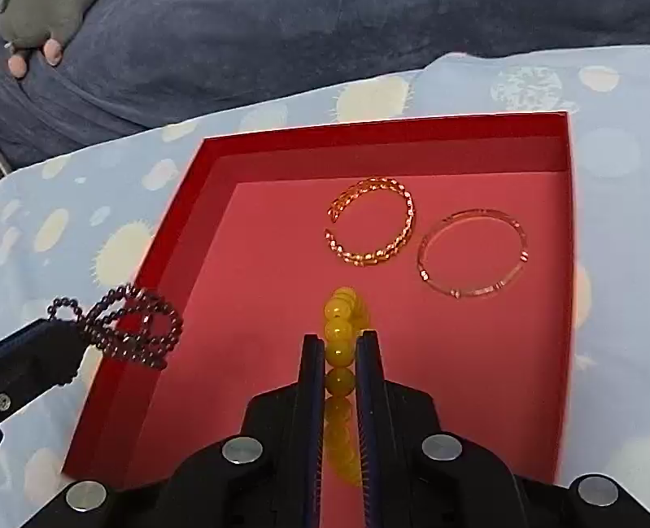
<question>Point 300,201 from point 585,436, distance? Answer in m.</question>
<answer>about 0.229 m</answer>
<question>What's the camera's distance to point 188,385? Answer in m.</question>
<answer>about 0.296 m</answer>
<question>Give a pixel on a red tray, and its distance along the optical axis in m.</question>
<answer>533,144, 0.259 m</answer>
